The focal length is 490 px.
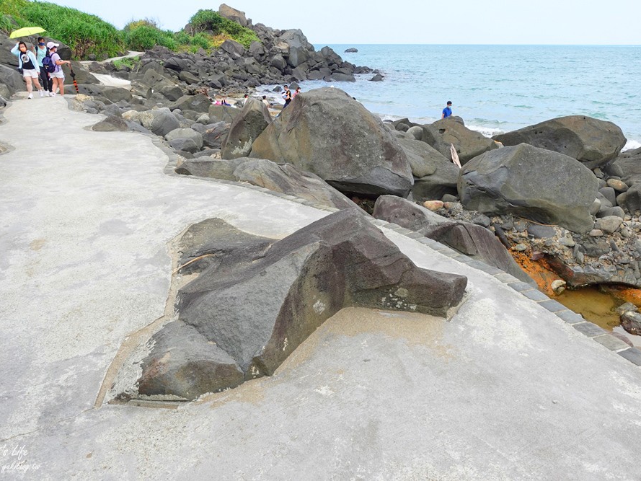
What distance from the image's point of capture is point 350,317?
152 inches

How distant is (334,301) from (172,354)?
128cm

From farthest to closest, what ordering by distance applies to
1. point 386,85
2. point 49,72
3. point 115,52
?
point 386,85
point 115,52
point 49,72

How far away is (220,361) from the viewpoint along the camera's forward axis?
3082mm

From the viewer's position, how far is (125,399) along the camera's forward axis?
300 centimetres

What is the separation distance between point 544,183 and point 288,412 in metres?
7.50

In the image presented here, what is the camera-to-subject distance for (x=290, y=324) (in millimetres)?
3375

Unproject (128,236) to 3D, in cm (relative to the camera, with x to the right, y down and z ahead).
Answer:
(-201, -4, 519)

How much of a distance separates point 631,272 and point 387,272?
6.21 meters

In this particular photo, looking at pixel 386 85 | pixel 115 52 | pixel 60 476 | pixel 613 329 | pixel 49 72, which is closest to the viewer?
pixel 60 476

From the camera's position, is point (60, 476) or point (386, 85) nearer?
point (60, 476)

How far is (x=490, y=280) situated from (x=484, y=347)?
1.21m

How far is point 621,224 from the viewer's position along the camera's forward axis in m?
9.16

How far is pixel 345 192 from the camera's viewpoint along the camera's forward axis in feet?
30.2

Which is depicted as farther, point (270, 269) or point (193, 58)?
point (193, 58)

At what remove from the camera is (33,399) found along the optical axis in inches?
119

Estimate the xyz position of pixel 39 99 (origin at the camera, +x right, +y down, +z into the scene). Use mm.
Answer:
(-8079, -4043, 14313)

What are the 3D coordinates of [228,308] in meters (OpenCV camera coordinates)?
(-0.62, 0.46, 3.33)

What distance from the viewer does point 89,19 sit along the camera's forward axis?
33.2 metres

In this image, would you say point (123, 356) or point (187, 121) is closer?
point (123, 356)

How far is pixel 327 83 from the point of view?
42220 millimetres

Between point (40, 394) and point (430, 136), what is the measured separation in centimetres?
1115

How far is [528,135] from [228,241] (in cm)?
1027
